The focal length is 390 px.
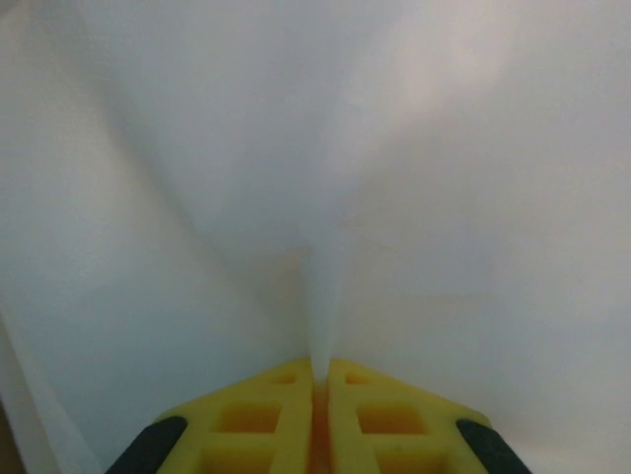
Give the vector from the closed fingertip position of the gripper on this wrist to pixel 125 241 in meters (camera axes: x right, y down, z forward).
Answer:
(-0.048, -0.033, 0.001)

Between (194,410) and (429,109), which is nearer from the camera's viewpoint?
(194,410)

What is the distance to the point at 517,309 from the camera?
86mm

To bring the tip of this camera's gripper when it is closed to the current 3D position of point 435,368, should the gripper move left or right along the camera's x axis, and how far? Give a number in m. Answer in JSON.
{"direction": "right", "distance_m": 0.026}

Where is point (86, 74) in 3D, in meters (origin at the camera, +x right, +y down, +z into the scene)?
(-0.058, -0.041, 0.096)

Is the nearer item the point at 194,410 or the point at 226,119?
the point at 194,410

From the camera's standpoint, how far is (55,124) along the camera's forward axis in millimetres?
96

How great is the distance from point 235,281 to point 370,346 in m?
0.036

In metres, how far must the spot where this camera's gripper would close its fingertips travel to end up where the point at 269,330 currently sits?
0.017

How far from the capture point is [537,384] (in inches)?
3.33

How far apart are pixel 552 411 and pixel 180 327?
8.6 cm

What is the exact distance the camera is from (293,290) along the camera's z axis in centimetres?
9.2

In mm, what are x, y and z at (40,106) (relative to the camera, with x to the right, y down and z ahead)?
(-70, -33, 97)

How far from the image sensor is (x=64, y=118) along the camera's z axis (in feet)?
0.315

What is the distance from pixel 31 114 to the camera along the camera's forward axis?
3.81 inches

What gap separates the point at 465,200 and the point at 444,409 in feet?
0.150

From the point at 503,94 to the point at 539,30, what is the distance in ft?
0.053

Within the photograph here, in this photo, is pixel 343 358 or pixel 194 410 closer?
pixel 194 410

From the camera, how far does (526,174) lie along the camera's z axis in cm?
8.7

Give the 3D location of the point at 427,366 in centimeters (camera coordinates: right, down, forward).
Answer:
(2.6, 3.0, 8.9)

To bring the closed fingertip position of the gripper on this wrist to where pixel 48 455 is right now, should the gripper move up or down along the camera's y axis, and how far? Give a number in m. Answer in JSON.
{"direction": "down", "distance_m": 0.017}

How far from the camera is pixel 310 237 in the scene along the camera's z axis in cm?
9.1

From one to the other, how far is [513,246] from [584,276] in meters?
0.017

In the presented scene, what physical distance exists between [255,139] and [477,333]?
0.224 ft

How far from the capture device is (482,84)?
8.8cm
